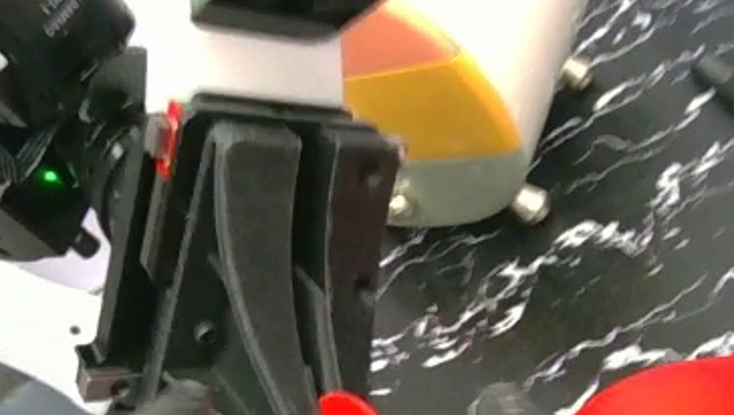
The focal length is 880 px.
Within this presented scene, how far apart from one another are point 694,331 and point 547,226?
14.2cm

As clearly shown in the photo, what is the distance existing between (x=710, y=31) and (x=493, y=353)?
0.955 feet

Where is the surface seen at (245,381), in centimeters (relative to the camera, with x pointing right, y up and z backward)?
(-3.3, -4.8, -23.5)

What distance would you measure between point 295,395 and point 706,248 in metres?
0.392

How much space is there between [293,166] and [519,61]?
33.5cm

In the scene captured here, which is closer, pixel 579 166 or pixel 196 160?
pixel 196 160

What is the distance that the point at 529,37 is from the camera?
548mm

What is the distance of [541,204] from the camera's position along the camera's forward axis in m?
0.613

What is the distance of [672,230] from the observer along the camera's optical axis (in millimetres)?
560

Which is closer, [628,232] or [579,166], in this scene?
[628,232]

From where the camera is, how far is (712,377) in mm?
241

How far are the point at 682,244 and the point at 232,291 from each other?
0.403 m

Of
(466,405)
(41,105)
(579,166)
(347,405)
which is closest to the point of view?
(347,405)

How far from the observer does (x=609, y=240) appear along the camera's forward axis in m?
0.582

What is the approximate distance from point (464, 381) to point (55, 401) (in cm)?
44.1

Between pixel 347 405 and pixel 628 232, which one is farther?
pixel 628 232

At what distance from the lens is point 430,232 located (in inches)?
26.77

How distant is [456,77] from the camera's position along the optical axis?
1.651ft

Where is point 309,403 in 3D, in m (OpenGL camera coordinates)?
(-0.015, -0.051, -0.221)

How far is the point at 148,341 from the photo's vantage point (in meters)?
0.259

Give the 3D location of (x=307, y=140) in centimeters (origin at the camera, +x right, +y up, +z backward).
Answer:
(-1.6, 1.8, -24.0)

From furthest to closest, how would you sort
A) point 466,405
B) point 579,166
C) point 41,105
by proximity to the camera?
point 579,166
point 466,405
point 41,105

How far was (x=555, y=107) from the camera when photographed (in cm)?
69.1
